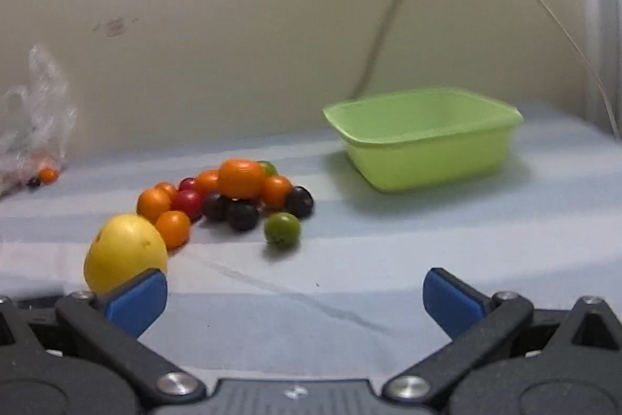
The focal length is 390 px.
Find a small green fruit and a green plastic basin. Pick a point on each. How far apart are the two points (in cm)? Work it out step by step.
Small green fruit: at (282, 229), depth ≈ 26.8 cm
Green plastic basin: at (429, 138), depth ≈ 28.4 cm
Gap in the image plane ≈ 12.8 cm
Depth gap = 28.4 - 26.8 = 1.6 cm
Total distance = √(gap in the image plane² + depth gap²) = √(12.8² + 1.6²) = 12.9 cm
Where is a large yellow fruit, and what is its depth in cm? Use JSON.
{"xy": [125, 253], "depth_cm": 22.3}
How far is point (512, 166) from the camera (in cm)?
32.4
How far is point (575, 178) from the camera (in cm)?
28.0
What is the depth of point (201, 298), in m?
0.241
